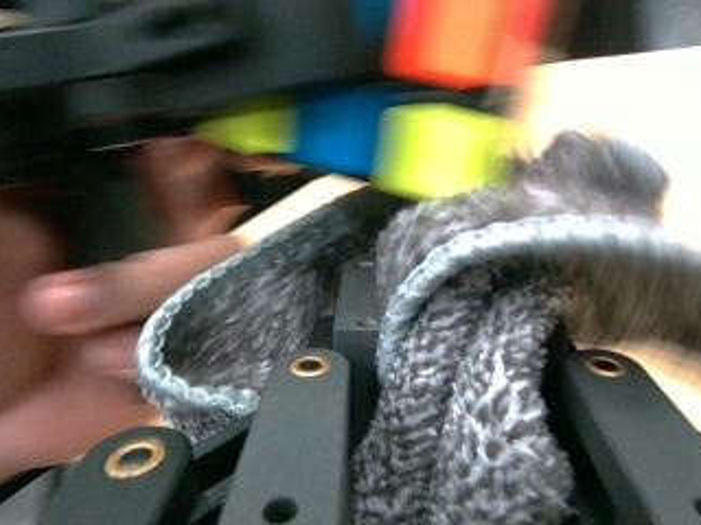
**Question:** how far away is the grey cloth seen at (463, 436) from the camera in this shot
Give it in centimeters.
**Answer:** The grey cloth seen at (463, 436) sits about 6.7 cm away.

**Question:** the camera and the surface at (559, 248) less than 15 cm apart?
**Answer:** Yes

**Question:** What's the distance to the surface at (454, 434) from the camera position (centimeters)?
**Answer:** Around 6.8 cm.

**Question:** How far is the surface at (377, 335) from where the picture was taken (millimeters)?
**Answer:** I'd estimate 80 mm.

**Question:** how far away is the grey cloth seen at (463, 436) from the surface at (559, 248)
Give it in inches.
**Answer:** ~1.2 in

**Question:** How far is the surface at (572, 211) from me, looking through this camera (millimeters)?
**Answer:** Around 71 mm.

